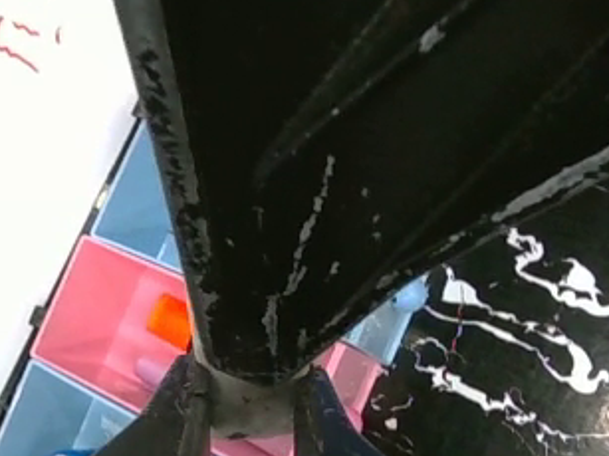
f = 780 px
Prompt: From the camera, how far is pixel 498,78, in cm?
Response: I'd estimate 8.4 cm.

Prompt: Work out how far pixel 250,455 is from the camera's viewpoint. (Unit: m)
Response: Somewhere near 0.393 m.

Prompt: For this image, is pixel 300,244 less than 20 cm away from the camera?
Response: yep

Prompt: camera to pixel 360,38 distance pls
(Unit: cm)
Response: About 7.9 cm.

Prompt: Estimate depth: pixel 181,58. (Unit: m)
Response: Looks like 0.076 m.

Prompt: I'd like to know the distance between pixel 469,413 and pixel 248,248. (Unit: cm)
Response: Looks like 33.7 cm.

